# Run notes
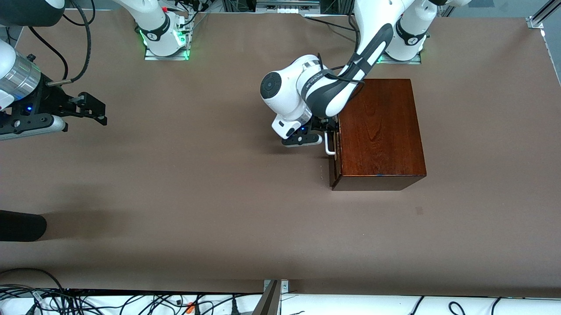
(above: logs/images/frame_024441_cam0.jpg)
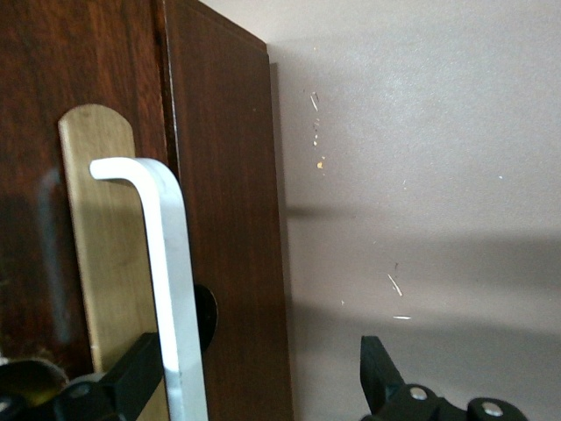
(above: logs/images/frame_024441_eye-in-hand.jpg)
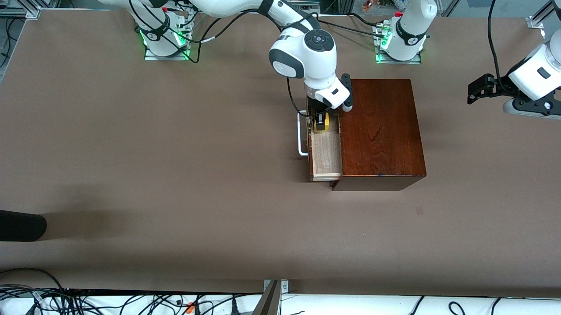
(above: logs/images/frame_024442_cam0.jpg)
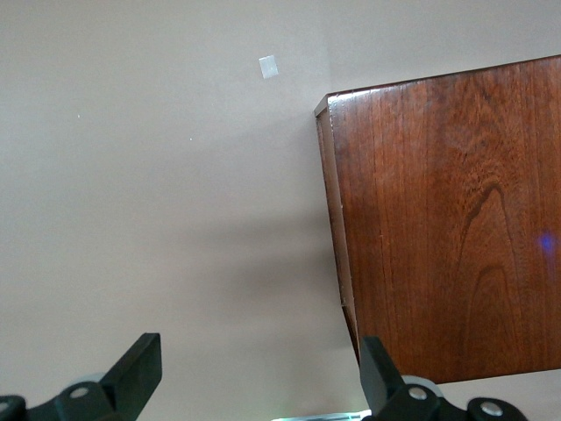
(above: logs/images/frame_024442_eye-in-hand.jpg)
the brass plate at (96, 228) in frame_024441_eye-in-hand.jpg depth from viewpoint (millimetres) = 125
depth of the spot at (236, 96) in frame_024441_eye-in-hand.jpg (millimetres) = 210
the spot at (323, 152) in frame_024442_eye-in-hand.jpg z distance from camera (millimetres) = 530
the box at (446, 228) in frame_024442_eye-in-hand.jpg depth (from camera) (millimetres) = 355
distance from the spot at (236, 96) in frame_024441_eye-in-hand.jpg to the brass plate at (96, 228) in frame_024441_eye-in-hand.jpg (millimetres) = 123
